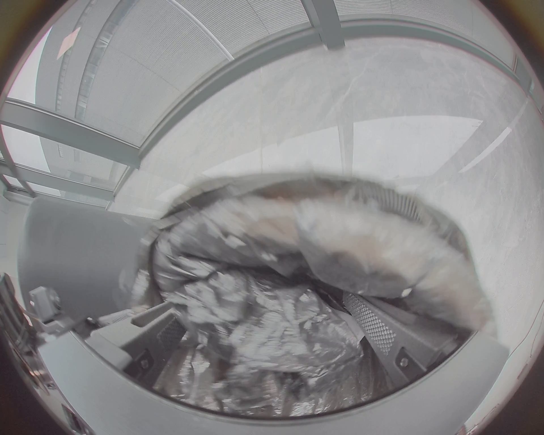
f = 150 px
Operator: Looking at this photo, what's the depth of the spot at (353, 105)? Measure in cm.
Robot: 25.9cm.
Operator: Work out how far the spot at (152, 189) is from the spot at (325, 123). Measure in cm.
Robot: 86.9cm.
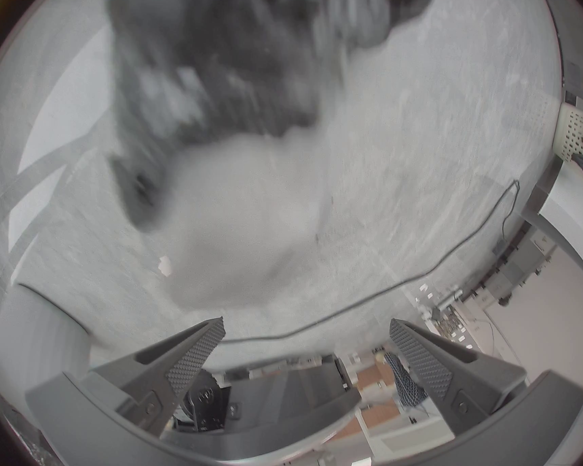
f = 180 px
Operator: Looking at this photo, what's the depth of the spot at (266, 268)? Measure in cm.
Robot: 19.0cm.
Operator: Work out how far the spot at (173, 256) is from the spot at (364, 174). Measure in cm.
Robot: 19.0cm.
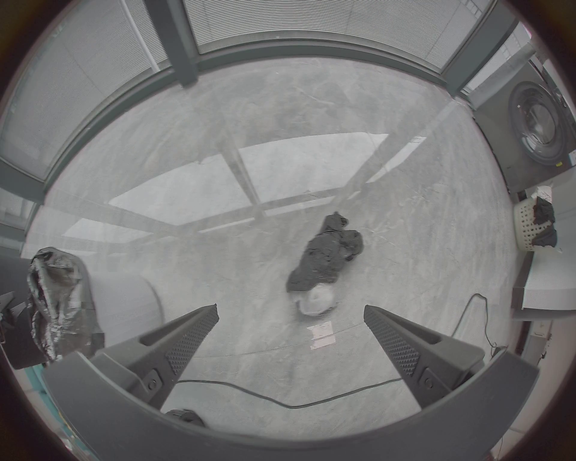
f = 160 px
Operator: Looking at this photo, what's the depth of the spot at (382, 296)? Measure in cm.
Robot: 28.6cm.
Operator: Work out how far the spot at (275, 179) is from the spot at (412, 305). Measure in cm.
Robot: 43.1cm.
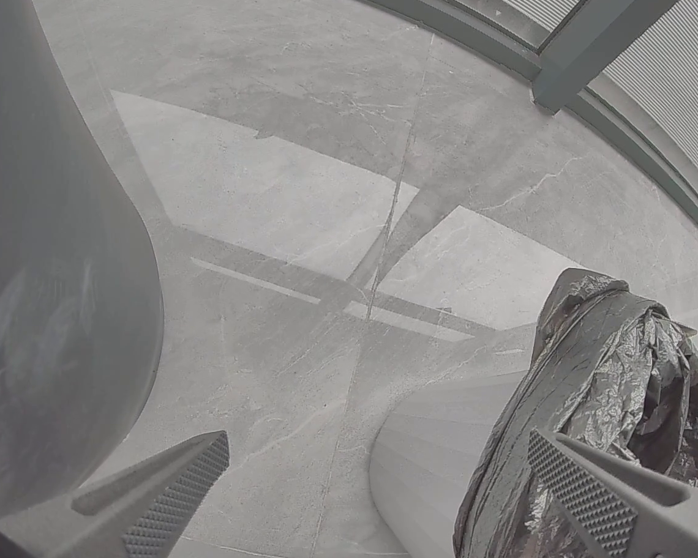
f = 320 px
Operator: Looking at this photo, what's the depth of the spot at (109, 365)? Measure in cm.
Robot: 15.5cm.
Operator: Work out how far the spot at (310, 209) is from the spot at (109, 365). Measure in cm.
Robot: 26.4cm.
